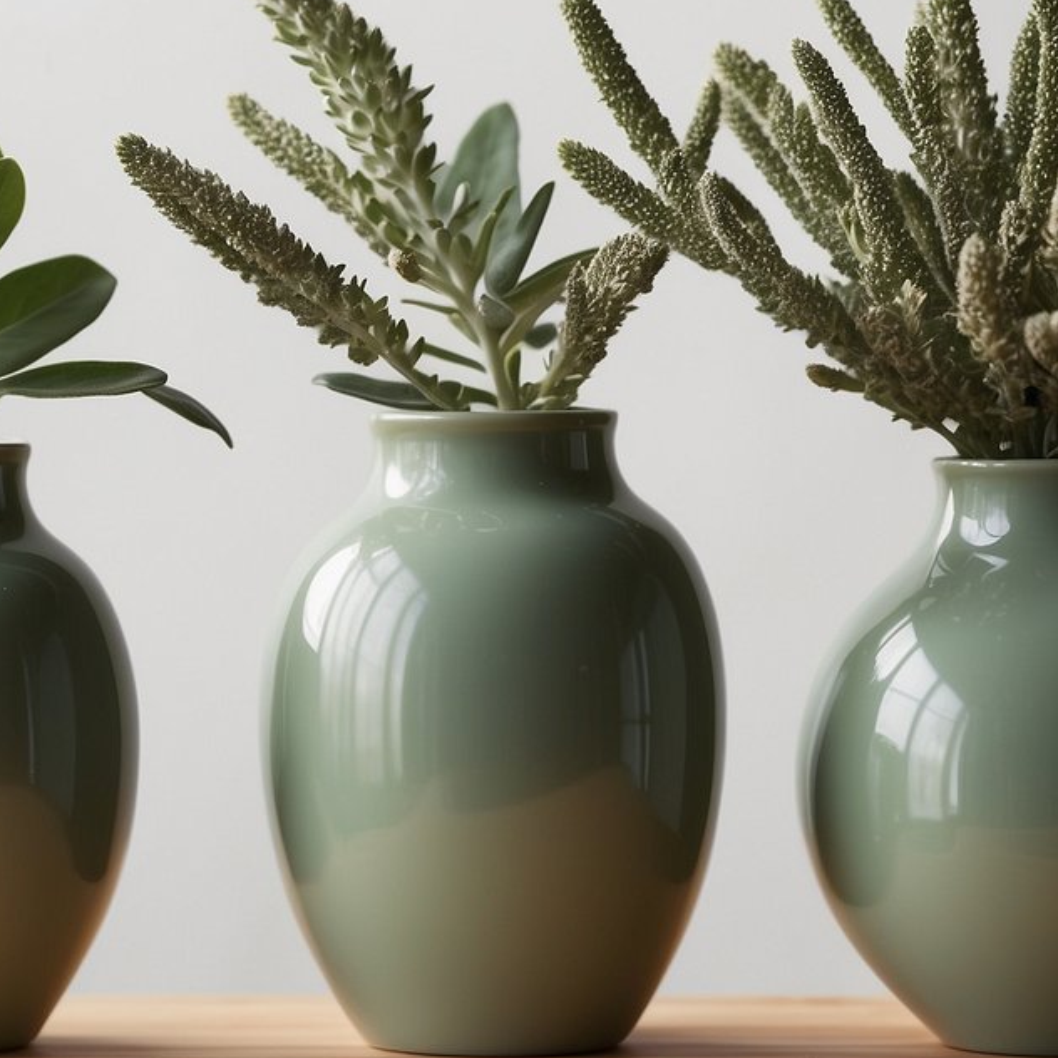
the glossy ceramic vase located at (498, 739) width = 137 millimetres
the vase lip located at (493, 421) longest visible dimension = 76 millimetres
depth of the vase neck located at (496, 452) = 1052 millimetres
